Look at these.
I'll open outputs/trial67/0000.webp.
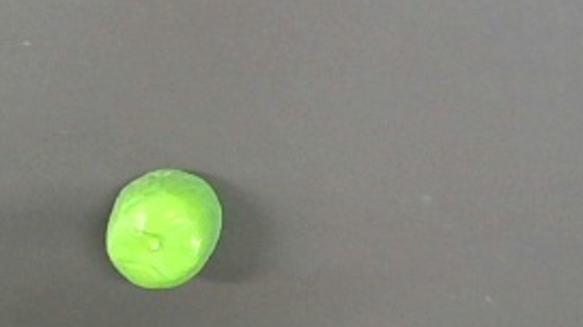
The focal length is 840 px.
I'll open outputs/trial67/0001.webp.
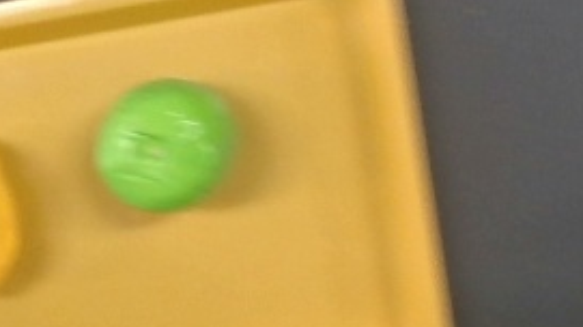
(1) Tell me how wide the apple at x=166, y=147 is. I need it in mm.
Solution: 72
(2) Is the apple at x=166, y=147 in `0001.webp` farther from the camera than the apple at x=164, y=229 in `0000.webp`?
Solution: no
